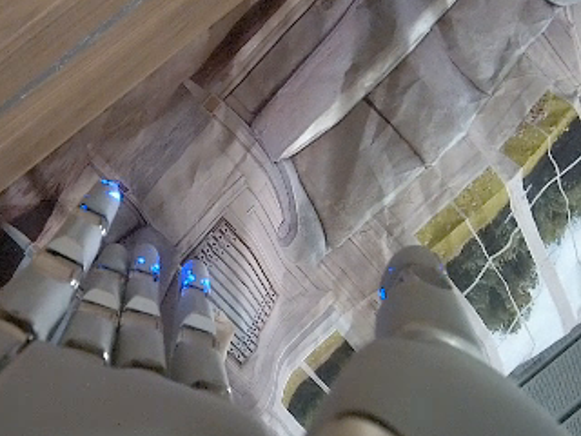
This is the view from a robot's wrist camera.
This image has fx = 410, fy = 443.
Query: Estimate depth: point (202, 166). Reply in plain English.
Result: Looking through the camera, point (202, 166) is about 60.7 centimetres away.
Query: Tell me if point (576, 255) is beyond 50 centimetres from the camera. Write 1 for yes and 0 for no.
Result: 1
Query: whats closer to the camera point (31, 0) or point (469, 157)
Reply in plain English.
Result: Between point (31, 0) and point (469, 157), the one more in the foreground is point (31, 0).
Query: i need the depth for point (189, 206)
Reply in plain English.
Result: Measured from the camera, point (189, 206) is 59.8 centimetres away.
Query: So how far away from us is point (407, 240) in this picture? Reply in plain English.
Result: From the viewpoint of this photo, point (407, 240) is 72.7 centimetres away.
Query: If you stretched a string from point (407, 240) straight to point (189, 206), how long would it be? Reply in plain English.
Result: The distance from point (407, 240) to point (189, 206) is 35.8 centimetres.
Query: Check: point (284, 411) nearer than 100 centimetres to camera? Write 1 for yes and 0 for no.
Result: 1
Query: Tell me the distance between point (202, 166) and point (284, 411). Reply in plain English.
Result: The 3D distance between point (202, 166) and point (284, 411) comes to 41.7 centimetres.
